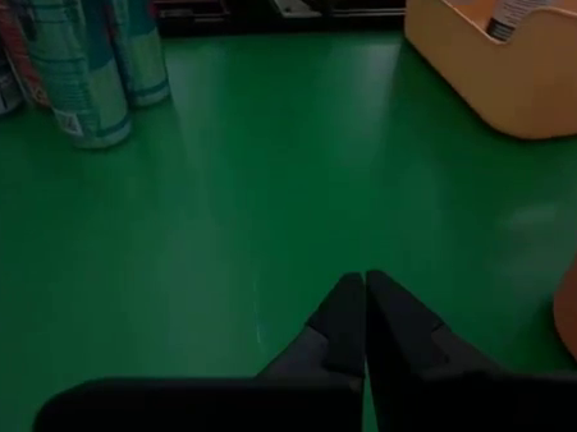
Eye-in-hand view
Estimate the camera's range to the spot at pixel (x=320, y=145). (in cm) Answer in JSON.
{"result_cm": 35.4}
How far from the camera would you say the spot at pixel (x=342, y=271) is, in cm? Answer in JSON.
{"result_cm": 26.6}
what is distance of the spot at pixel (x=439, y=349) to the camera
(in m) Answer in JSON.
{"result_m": 0.063}
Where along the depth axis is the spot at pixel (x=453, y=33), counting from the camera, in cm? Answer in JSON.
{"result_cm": 39.3}
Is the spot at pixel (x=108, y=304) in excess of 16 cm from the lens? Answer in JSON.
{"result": true}
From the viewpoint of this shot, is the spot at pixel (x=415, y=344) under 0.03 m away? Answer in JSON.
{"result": false}
